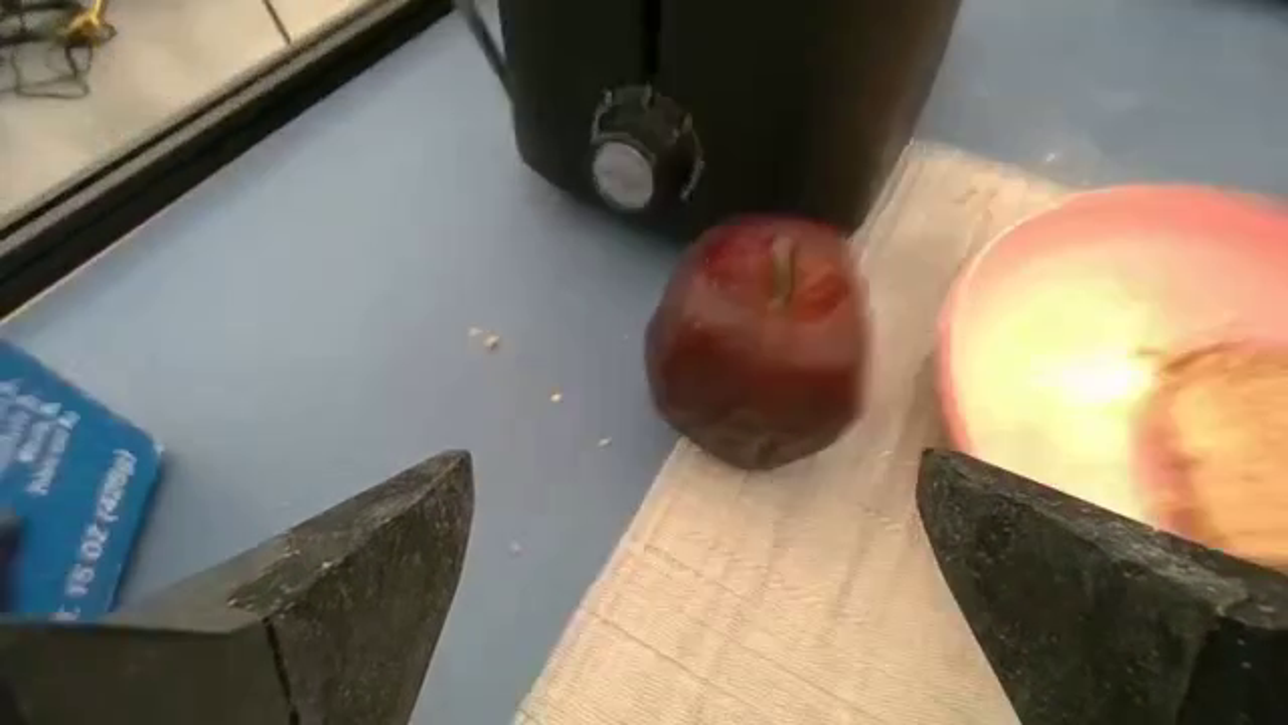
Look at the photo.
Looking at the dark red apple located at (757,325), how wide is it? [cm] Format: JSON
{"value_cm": 5.4}
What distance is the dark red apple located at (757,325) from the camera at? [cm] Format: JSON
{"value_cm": 14.9}
